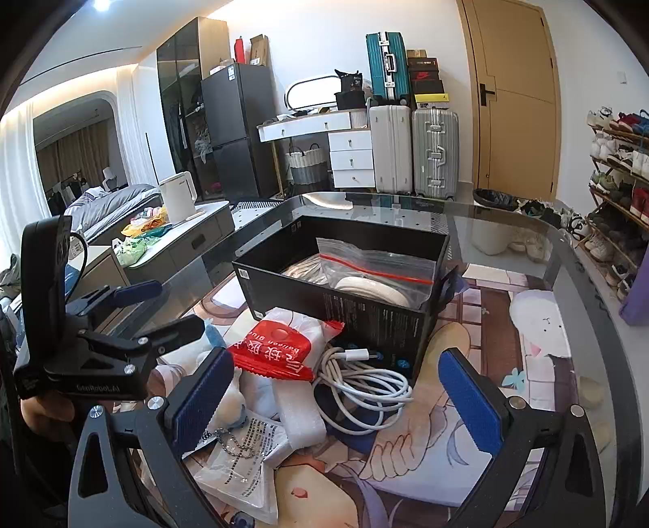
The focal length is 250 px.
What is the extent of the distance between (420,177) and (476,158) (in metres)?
0.757

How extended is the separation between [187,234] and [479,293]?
1.009m

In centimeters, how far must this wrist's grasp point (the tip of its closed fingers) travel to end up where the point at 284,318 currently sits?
6.0

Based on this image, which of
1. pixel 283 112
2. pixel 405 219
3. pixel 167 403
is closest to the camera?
pixel 167 403

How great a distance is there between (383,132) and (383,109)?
0.609 ft

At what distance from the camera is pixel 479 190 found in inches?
42.79

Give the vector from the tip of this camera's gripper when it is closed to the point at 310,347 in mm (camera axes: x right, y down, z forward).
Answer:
(-18, 7, 28)

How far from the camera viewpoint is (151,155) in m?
2.291

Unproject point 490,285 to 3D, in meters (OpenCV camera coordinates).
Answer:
(0.192, 0.006, 0.268)

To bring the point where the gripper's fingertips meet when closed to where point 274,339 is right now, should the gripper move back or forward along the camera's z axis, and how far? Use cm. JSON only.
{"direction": "forward", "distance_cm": 2.4}

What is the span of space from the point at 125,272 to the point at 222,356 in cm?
92.9

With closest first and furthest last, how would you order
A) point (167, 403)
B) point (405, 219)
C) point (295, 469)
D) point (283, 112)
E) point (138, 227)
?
point (167, 403), point (295, 469), point (405, 219), point (138, 227), point (283, 112)

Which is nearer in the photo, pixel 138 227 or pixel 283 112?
pixel 138 227

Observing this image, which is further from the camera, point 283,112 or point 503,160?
point 283,112

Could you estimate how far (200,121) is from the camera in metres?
1.984

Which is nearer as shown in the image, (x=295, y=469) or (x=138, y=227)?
(x=295, y=469)

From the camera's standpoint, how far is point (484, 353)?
19.2 centimetres

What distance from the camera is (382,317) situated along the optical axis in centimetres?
16.2

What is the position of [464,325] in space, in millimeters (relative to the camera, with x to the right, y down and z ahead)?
(128, 44, 224)

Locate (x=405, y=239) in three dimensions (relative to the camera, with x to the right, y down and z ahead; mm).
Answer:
(71, -42, 247)

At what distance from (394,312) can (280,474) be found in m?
0.138

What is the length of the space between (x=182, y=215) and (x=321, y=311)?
1.102 metres

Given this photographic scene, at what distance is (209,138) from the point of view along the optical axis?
2.069 meters

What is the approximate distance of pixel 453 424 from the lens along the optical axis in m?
0.146

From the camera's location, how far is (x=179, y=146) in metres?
2.186

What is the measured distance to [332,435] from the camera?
0.154 metres

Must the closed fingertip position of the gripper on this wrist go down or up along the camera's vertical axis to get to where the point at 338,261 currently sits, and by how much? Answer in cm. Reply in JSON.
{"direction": "up", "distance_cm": 4.9}
